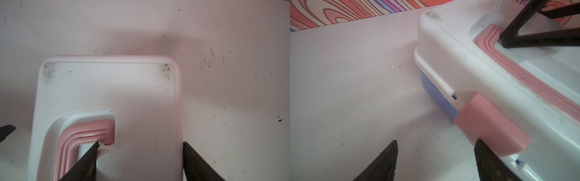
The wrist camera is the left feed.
Is it a move to the right to line the TCP up with the white lid at 109,87? (yes/no) No.
From the jaws, how far left or right is the pink handle at 84,136 (mm)? Positive means right. -49
Along the gripper's forward direction, how far do the fingertips have left to the white lid at 109,87 (mm)? 20
